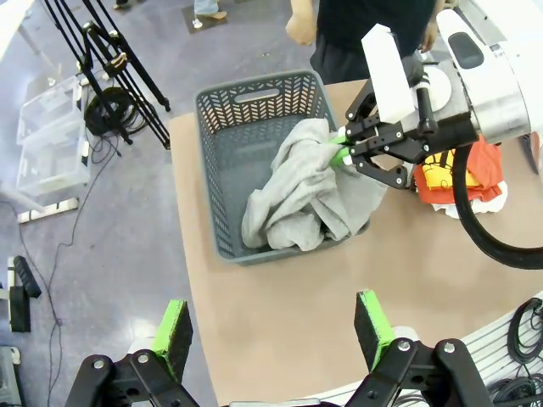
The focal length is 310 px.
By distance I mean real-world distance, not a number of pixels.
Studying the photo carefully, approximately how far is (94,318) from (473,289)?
1.586m

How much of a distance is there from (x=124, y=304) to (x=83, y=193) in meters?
0.687

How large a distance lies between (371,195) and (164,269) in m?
1.229

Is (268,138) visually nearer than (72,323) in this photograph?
Yes

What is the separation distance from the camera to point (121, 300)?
4.417 feet

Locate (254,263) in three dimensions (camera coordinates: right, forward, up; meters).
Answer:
(-0.025, 0.498, -0.097)

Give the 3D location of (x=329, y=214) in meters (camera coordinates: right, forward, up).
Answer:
(0.076, 0.379, -0.012)

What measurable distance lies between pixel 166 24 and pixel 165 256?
1.735 m

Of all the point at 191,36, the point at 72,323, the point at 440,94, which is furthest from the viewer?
the point at 191,36

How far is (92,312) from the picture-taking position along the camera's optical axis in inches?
52.14

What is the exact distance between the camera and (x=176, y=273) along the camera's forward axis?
138.8 centimetres

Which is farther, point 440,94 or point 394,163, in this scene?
point 394,163

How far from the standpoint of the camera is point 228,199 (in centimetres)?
56.7

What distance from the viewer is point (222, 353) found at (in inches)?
19.03

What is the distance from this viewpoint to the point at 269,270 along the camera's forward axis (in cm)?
52.7

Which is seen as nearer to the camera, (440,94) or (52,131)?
(440,94)

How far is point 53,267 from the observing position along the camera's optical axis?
4.598 feet

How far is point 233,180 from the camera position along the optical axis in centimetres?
57.8

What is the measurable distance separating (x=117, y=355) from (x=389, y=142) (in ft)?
5.036

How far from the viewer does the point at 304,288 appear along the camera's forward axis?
20.26 inches

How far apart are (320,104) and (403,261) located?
0.323m

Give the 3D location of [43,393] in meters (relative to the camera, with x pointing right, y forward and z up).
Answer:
(-1.287, 1.149, -1.084)

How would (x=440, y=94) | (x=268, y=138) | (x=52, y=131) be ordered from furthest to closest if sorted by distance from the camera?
(x=52, y=131)
(x=268, y=138)
(x=440, y=94)
